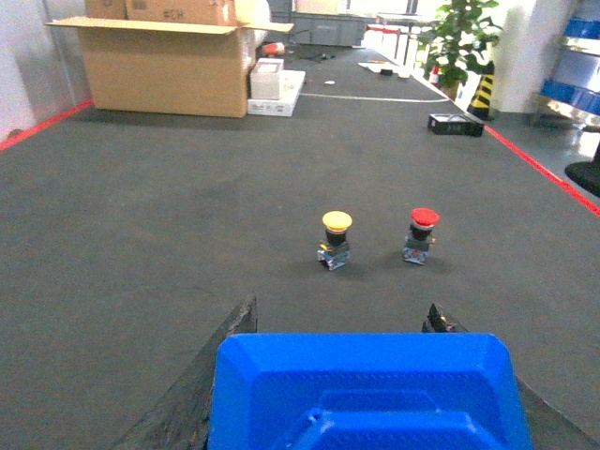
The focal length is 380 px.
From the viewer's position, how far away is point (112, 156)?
87.6 cm

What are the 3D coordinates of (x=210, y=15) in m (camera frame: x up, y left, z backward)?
(0.601, 0.270, -1.030)

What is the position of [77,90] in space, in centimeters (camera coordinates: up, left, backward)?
(46.5, 74.6, -121.1)

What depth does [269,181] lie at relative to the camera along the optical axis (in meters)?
0.798

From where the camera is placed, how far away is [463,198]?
0.782 m

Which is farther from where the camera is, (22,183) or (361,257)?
(22,183)

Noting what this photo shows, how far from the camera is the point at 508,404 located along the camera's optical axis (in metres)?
0.060

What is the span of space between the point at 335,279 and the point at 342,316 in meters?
0.070

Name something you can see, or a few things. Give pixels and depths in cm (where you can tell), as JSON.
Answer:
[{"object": "dark belt", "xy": [188, 216], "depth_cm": 66.5}, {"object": "red-capped push button", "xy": [421, 235], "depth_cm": 54.7}, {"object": "yellow-capped push button", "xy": [337, 239], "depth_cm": 52.3}, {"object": "cardboard box", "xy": [160, 66]}]

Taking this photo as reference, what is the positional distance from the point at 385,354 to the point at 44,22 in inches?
55.38

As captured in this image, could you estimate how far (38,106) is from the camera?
1058 millimetres

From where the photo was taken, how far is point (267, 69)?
1.205 m

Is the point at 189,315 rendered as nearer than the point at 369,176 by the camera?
Yes

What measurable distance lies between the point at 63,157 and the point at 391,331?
2.726ft

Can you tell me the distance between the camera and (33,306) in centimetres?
46.7

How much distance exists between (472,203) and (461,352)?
76.6 cm

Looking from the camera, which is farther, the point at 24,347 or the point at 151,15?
the point at 151,15

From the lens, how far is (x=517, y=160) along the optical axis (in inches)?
38.84
